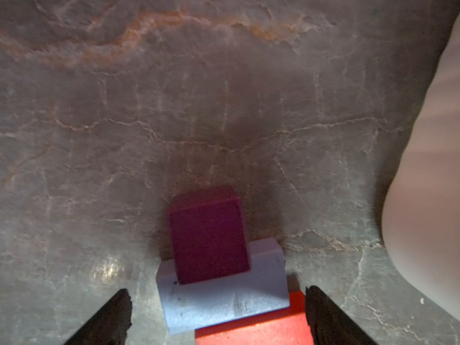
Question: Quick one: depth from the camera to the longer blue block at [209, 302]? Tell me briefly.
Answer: Estimated at 3.8 inches.

